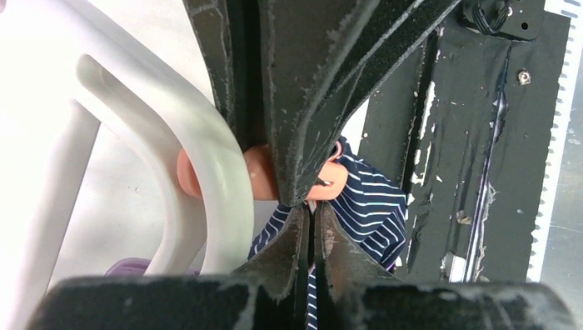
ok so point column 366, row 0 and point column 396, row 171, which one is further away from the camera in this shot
point column 396, row 171

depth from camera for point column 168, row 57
264 mm

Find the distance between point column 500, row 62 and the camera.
282 mm

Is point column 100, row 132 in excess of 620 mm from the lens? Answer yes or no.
no

